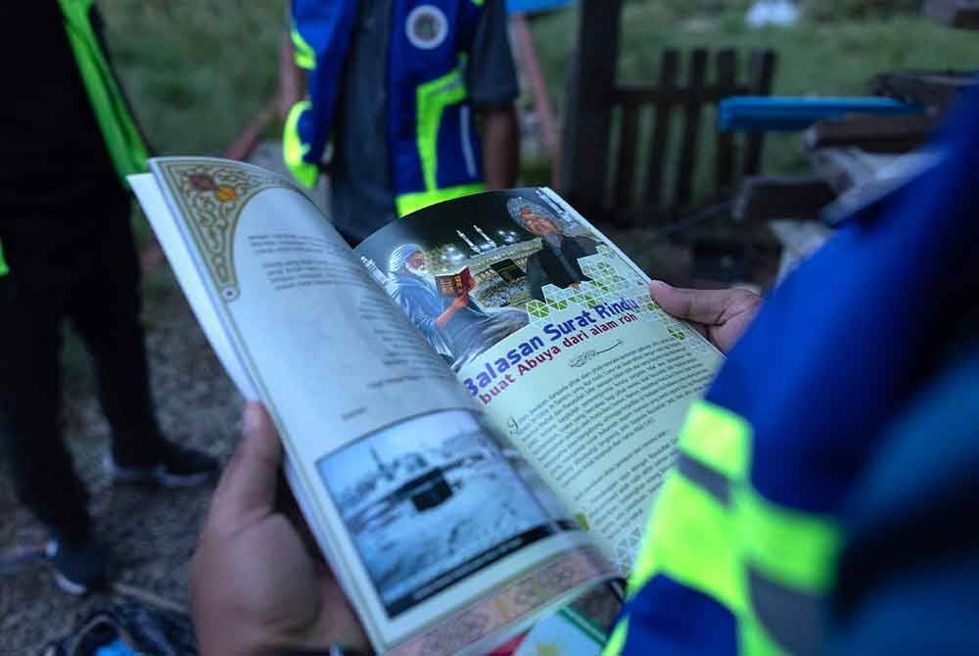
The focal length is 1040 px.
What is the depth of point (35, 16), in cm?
187.5
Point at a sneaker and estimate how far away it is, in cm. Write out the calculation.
Position in the image: (167, 468)
Edge pixels: (108, 471), (216, 465)
Size in the image = sqrt((216 - 108)**2 + (471 - 465)**2) = 108 px
Actual size ~ 26.0 cm
Depth = focal length * actual size / size in the image = 1040 * 26.0 / 108 = 250.4 cm
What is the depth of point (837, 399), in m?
0.808
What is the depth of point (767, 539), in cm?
82.9
